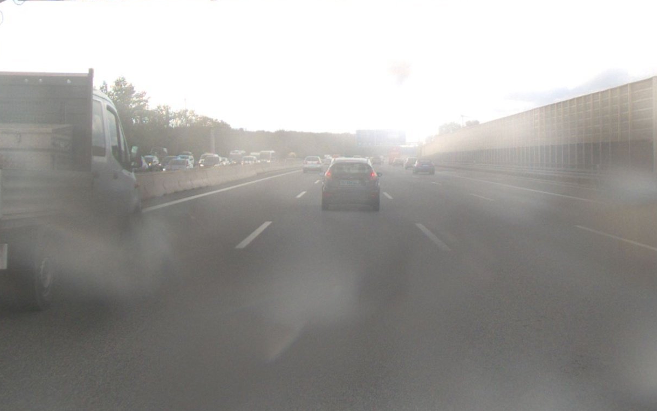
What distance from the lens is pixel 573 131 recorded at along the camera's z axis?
61.6 m

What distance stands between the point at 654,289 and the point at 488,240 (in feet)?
19.6

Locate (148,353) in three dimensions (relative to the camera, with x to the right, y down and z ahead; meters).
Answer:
(-1.38, 1.08, 6.90)

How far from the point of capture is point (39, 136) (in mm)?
8262

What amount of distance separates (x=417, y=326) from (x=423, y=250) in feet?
21.4

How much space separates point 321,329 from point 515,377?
222 centimetres

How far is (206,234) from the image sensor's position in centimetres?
1705

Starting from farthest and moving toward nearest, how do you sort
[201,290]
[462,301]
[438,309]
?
[201,290] > [462,301] > [438,309]

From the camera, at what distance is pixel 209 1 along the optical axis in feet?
72.6

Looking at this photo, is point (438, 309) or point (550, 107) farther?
point (550, 107)

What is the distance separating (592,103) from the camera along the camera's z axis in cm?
5608

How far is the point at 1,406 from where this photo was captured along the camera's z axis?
18.2 ft

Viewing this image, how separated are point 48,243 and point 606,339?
5.28 m

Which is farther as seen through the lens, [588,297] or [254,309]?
[588,297]

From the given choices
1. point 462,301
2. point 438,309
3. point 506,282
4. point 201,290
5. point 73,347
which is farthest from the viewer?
point 506,282

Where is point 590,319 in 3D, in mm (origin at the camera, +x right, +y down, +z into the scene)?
(2513, 1040, 8440)

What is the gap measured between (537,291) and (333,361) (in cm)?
427

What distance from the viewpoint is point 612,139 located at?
5223 cm

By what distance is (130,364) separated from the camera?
6571 millimetres

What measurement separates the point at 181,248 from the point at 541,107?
61.3 metres

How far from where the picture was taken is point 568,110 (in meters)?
62.1

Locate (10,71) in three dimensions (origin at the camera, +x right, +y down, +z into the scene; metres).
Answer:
(-2.94, -1.19, 8.20)
